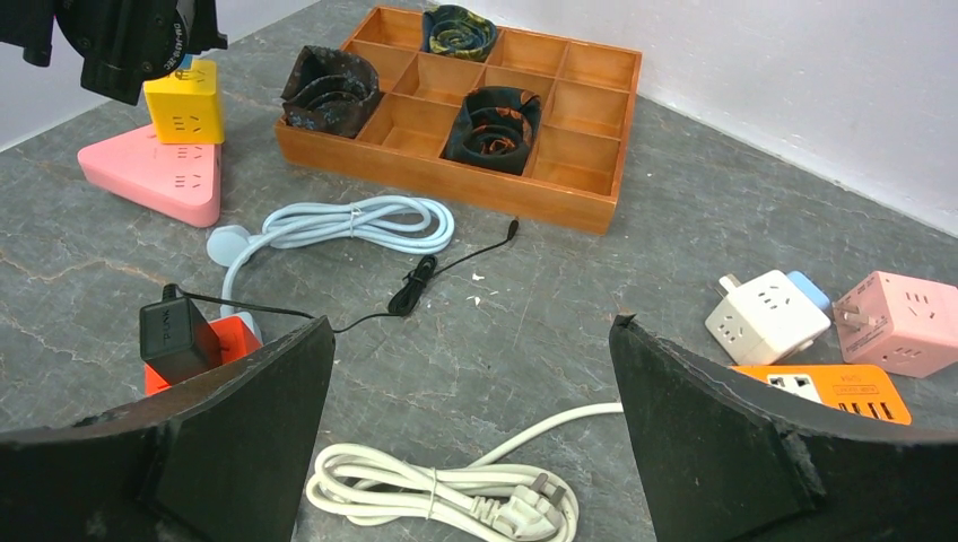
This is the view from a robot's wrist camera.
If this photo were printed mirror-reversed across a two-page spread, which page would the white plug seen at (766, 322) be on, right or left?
left
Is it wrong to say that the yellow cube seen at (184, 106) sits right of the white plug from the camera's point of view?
yes
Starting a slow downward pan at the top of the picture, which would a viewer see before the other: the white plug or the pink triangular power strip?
the pink triangular power strip
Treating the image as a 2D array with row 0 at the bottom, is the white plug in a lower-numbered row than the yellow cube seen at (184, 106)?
yes
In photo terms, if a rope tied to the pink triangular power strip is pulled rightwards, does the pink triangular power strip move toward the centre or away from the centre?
toward the centre
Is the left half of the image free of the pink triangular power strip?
no
